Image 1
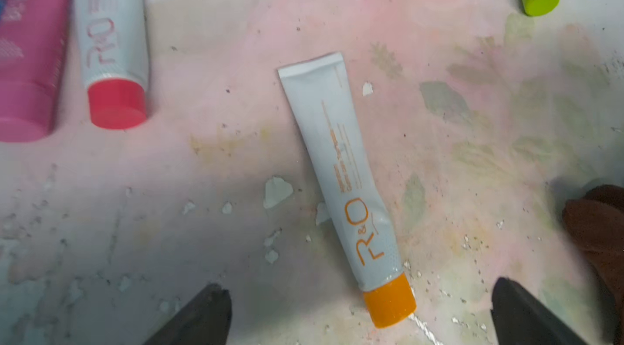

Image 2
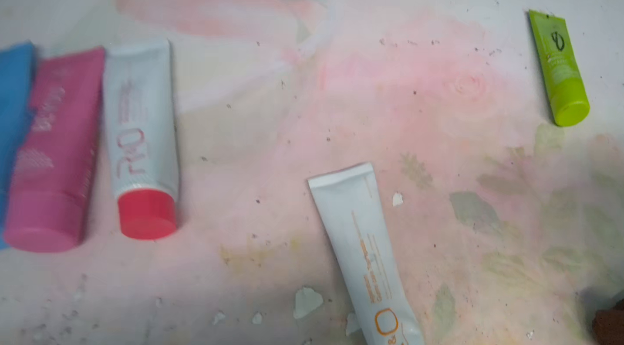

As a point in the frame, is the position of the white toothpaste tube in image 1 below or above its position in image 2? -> above
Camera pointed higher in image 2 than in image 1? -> yes
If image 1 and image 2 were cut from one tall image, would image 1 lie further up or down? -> down
